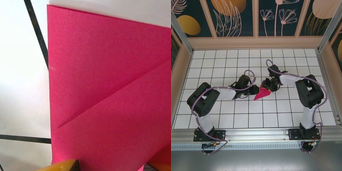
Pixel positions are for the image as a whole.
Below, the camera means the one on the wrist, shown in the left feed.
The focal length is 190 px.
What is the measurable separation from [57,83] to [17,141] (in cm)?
6.9

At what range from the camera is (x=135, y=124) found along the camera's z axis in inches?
2.90

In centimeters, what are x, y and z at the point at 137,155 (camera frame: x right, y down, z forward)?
(2.2, 3.0, 7.8)

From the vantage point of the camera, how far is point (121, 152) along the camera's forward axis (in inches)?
3.21

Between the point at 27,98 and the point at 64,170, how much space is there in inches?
2.09

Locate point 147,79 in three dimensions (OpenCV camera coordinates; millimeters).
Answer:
(22, -2, 67)

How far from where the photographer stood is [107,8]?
7.0cm

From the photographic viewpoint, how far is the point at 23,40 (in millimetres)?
100

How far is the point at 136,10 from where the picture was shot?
2.53 inches

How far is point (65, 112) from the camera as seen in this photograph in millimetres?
100

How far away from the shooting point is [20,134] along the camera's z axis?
13.5 centimetres

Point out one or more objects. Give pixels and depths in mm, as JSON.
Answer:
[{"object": "paper", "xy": [126, 100], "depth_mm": 73}]

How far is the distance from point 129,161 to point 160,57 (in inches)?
1.86

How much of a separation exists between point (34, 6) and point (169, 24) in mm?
58

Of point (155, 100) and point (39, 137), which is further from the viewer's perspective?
point (39, 137)

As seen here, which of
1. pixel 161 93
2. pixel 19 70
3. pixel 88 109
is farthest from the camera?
pixel 19 70

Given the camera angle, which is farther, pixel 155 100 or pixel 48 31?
pixel 48 31

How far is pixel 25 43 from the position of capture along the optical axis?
0.328 feet
